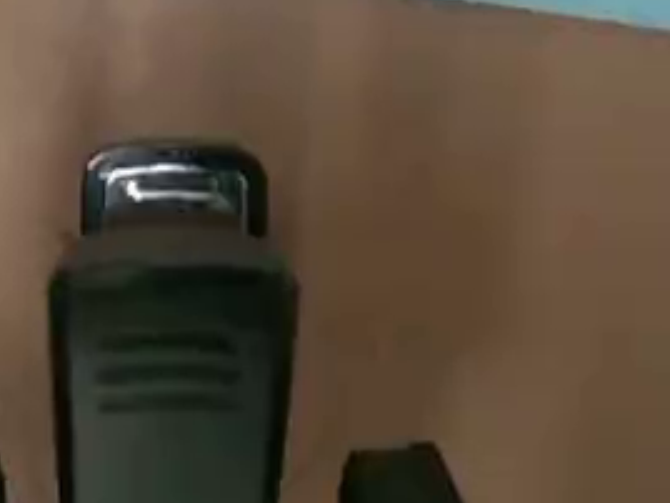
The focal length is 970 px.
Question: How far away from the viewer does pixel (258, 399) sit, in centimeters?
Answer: roughly 13.7 cm

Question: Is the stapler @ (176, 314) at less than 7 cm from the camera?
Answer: nope

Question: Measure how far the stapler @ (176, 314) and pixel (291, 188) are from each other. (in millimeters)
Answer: roughly 85 mm

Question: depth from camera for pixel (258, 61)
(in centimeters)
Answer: roughly 20.3 cm

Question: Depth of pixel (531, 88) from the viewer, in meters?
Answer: roughly 0.215 m

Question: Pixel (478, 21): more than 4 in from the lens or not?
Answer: yep

